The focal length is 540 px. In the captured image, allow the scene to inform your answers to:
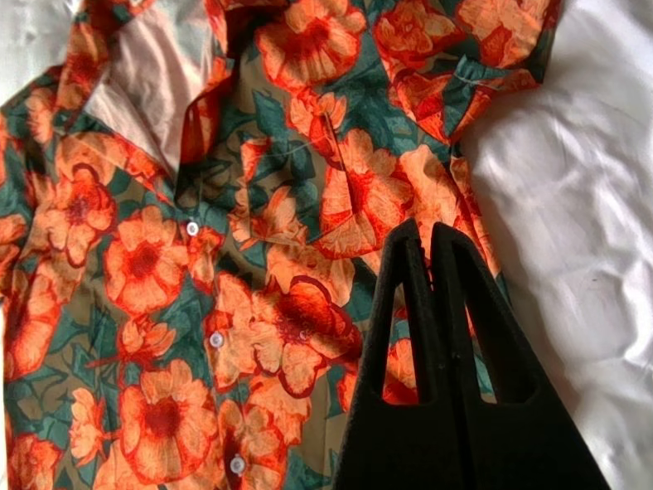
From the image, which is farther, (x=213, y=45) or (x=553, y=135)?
(x=213, y=45)

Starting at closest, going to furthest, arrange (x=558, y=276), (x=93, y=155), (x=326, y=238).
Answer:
(x=558, y=276) < (x=326, y=238) < (x=93, y=155)

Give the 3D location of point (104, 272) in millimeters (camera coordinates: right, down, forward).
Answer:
(-211, 27, 541)

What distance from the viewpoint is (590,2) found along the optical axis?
1.235 ft

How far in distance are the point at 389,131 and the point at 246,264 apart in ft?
0.541

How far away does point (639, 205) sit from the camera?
34.3cm

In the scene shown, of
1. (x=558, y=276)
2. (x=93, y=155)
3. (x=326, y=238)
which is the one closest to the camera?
(x=558, y=276)

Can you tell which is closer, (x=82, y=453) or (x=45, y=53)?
(x=82, y=453)

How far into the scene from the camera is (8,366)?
22.05 inches

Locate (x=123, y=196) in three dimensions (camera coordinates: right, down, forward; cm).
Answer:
(-19.2, -4.7, 53.6)

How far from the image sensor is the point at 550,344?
1.175 ft

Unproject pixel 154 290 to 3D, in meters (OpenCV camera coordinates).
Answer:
(-0.156, 0.042, 0.511)

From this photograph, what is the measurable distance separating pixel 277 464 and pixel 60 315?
0.894 feet

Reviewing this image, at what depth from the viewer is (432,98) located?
388mm

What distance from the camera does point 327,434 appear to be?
41.8 centimetres

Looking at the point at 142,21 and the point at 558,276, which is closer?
the point at 558,276

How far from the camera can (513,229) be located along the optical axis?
0.379 metres

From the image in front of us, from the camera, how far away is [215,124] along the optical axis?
1.673 ft

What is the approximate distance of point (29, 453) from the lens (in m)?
0.538

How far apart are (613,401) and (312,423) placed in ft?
0.739

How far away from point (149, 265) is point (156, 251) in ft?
0.048

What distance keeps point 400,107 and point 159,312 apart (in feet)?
0.936

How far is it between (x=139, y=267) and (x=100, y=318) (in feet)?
0.215
